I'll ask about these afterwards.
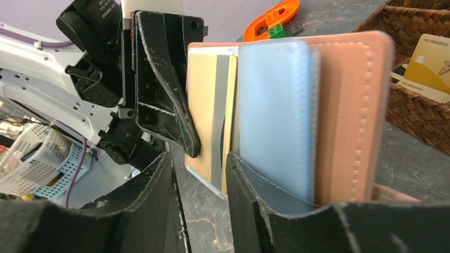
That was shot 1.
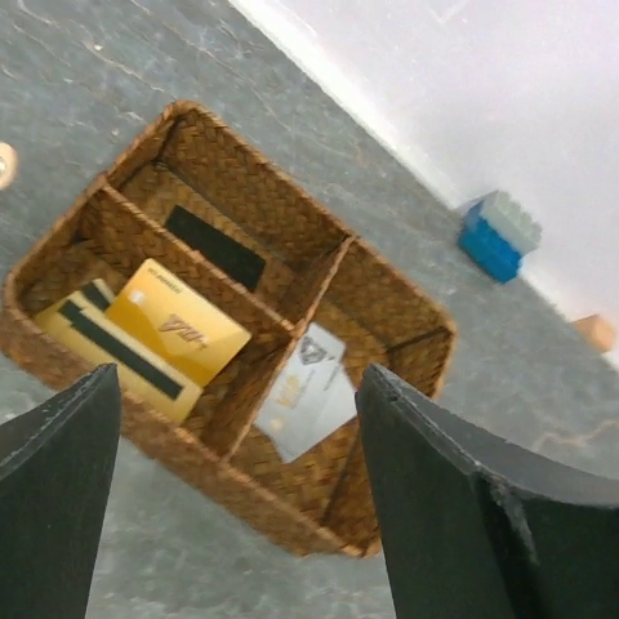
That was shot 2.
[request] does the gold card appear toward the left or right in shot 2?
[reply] left
